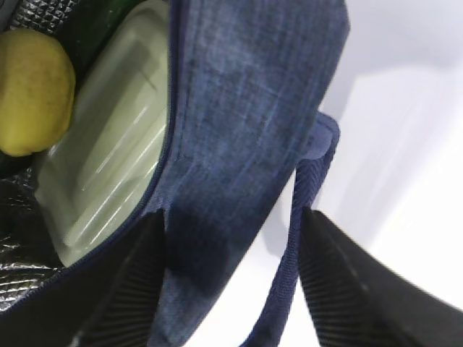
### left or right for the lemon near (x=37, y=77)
left

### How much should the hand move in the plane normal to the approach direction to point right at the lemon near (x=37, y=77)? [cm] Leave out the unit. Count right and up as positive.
[-10, 4]

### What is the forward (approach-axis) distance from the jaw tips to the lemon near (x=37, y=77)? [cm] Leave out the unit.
9

